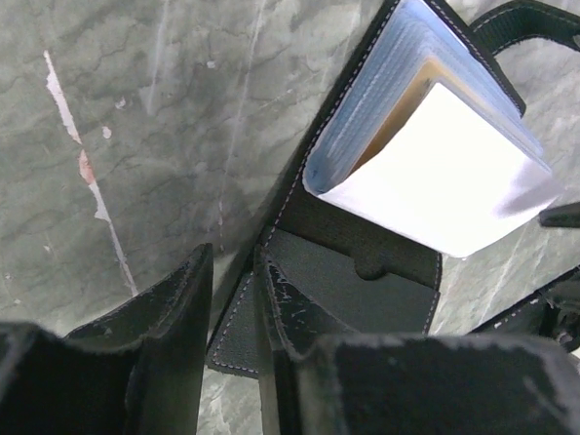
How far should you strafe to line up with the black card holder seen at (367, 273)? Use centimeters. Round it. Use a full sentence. To line the gripper up with the black card holder seen at (367, 273), it needs to move 5 centimeters right.
